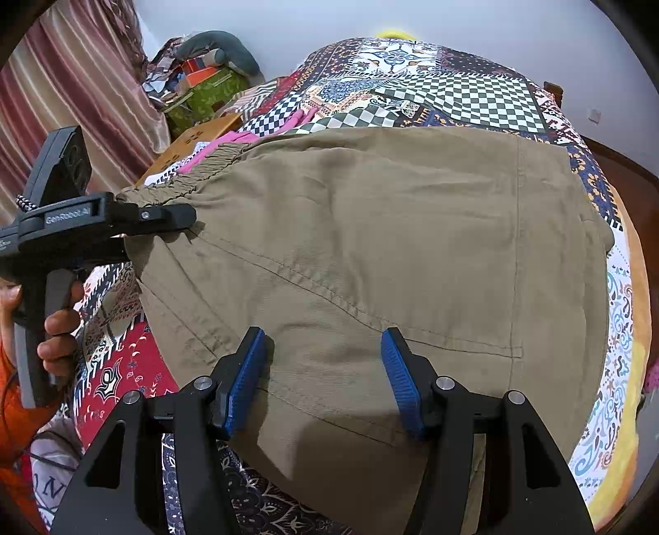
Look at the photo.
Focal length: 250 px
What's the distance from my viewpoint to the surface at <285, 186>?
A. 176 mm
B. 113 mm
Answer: A.
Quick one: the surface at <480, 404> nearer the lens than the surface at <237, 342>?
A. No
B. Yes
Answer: B.
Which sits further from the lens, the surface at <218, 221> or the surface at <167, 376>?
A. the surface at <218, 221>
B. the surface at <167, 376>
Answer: A.
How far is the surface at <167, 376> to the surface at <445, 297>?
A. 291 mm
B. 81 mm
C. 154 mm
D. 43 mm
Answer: C.
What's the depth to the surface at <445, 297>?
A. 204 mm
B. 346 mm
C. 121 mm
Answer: C.
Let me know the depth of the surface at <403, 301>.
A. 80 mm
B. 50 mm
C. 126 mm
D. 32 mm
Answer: C.
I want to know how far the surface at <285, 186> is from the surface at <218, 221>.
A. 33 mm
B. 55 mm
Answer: B.
